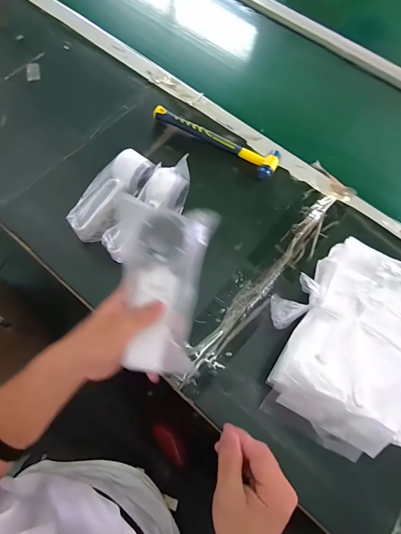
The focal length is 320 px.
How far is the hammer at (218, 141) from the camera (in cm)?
58.8
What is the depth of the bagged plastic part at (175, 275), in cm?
34.5
